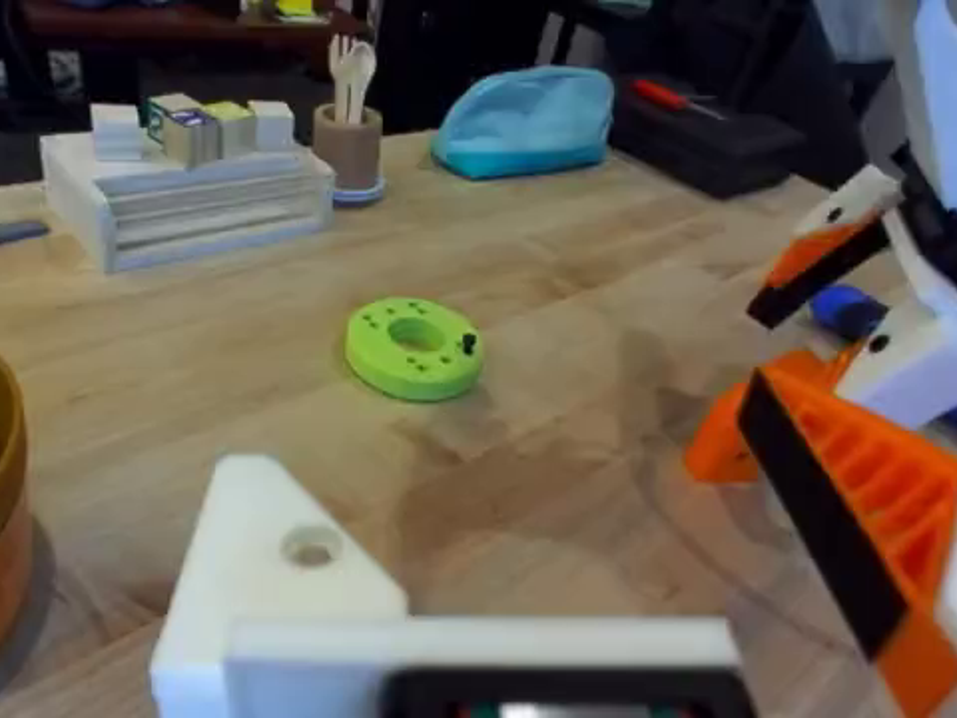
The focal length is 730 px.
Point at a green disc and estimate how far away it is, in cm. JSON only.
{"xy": [413, 342], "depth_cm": 48.3}
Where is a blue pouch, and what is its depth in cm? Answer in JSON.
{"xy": [529, 120], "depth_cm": 73.7}
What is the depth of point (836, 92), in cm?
164.4
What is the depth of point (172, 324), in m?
0.459
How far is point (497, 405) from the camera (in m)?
0.450
